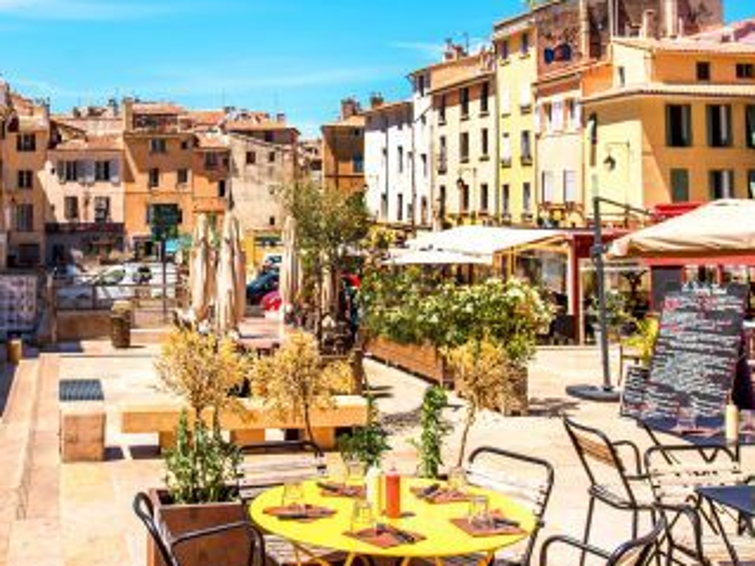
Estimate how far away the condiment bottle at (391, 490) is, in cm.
571.9
